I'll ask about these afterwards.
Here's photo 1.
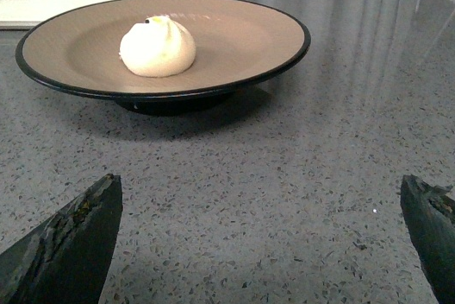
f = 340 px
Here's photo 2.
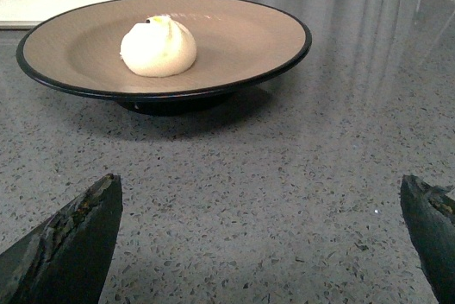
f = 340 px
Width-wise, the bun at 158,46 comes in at 5.7 centimetres.
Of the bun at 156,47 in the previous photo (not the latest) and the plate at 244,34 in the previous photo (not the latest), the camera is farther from the plate.
